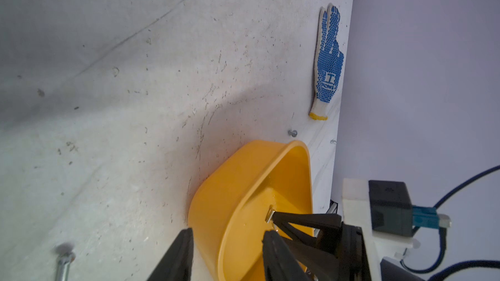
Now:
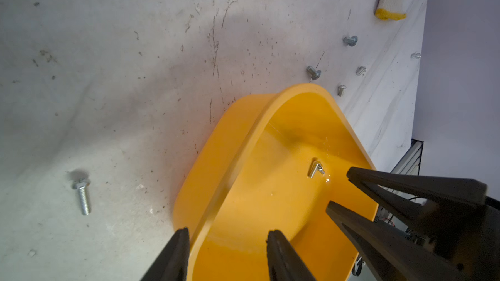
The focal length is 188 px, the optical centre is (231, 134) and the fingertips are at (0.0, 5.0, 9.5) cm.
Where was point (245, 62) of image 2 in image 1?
[221, 148]
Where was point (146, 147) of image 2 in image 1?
[131, 219]
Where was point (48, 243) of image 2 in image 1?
out of view
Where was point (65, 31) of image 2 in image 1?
[91, 127]
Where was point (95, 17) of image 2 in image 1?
[118, 117]
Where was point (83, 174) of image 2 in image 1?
[68, 248]
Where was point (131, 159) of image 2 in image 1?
[115, 230]
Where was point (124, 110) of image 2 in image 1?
[120, 188]
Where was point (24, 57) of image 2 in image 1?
[51, 147]
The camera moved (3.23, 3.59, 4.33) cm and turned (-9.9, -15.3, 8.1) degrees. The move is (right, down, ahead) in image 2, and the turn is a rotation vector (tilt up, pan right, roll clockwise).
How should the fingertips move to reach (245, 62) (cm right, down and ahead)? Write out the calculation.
Same point in image 1: (221, 148)
Lens distortion: small, but non-square pixels can throw off triangulation
Estimated depth: about 16.9 cm
Right of the camera: about 1.3 cm
Down from the camera: about -6.1 cm
From the fingertips = (right, down, depth) - fingertips = (1.3, -6.1, 16.9) - (0.0, 5.0, 9.5) = (1.3, -11.1, 7.4) cm
Would the fingertips close on that exact spot? no
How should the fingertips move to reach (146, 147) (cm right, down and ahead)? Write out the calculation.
Same point in image 1: (131, 219)
Lens distortion: small
With the camera's turn undone = (131, 219) rotated by (9.9, 15.3, -8.1) degrees = (201, 185)
Shift in x = 201 - 146 = 55 px
Pixels from centre = 201 - 231 = -30 px
Depth = (focal length * move right - pixels from centre * move ahead) / shift = (188 * 3.23 - (-30) * 4.33) / 55 = (607.24 - (-129.9)) / 55 = 737.14 / 55 = 13.4 cm
Right of the camera = (x - centre x) * depth / focal length = (146 - 231) * 13.4 / 188 = -6.1 cm
Down from the camera = (y - centre y) * depth / focal length = (147 - 134) * 13.4 / 188 = 0.9 cm
From the fingertips = (right, down, depth) - fingertips = (-6.1, 0.9, 13.4) - (0.0, 5.0, 9.5) = (-6.1, -4.1, 3.9) cm
Would the fingertips close on that exact spot? no
